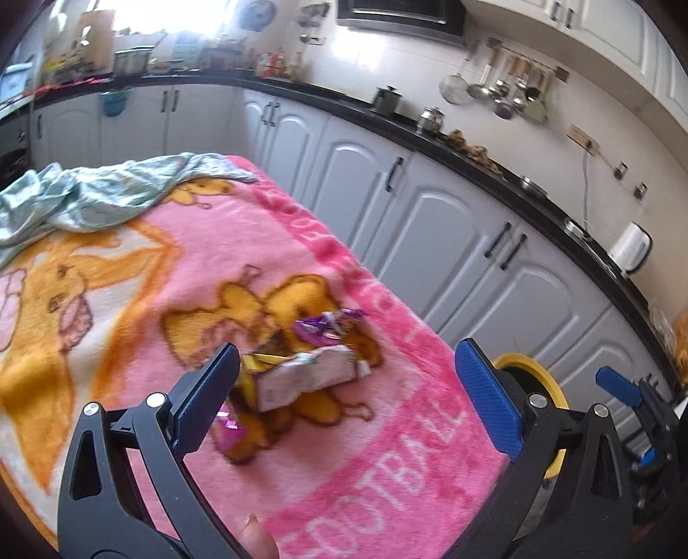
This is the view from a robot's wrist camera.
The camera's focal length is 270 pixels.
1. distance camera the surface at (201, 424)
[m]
Relative to the camera, the surface at (201, 424) sits at a depth of 0.069 m.
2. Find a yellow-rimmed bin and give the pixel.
(539, 378)
